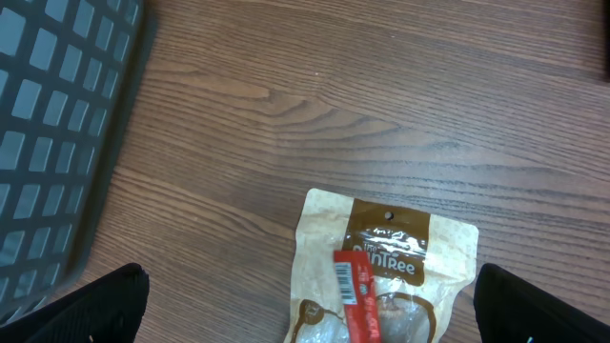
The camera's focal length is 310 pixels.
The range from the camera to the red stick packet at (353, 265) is 27 cm.
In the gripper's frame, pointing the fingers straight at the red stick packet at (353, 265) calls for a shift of 4 cm right and 12 cm down.
